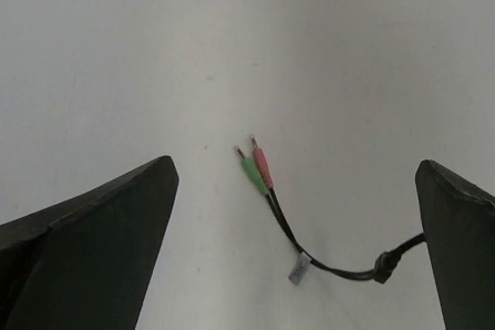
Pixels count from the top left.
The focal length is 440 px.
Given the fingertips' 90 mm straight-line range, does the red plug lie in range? no
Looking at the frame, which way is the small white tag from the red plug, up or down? down
